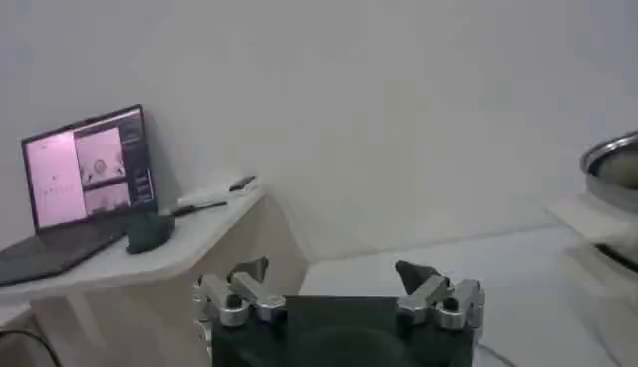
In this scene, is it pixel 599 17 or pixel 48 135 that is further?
pixel 48 135

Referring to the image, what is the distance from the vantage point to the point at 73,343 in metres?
0.809

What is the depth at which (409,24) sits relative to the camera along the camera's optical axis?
24.23 inches

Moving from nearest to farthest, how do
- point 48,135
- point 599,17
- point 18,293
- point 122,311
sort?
1. point 18,293
2. point 599,17
3. point 48,135
4. point 122,311

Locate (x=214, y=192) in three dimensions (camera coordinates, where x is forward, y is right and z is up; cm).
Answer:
(72.7, -22.6, -2.0)

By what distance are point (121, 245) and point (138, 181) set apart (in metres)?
0.231

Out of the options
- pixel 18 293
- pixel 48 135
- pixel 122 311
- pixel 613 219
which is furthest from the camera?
pixel 122 311

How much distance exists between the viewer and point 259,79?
0.703m

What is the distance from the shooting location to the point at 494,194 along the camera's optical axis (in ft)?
2.163

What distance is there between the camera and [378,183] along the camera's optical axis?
704mm

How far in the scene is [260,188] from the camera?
0.734 m

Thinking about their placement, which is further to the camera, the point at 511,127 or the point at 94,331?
the point at 94,331

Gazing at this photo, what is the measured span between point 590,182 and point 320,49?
0.509 m

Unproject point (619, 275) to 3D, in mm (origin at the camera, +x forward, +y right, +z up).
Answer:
(291, 269, -81)

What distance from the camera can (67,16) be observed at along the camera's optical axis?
0.764m

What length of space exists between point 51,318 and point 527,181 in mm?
1106

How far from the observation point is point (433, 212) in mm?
694

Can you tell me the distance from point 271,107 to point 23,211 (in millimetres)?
810

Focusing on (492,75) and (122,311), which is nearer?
(492,75)

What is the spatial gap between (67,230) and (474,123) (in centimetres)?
92.6

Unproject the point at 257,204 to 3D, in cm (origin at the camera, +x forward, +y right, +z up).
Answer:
(77.7, -14.0, -4.9)

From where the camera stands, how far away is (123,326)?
3.238ft

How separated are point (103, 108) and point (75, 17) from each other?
0.209 metres
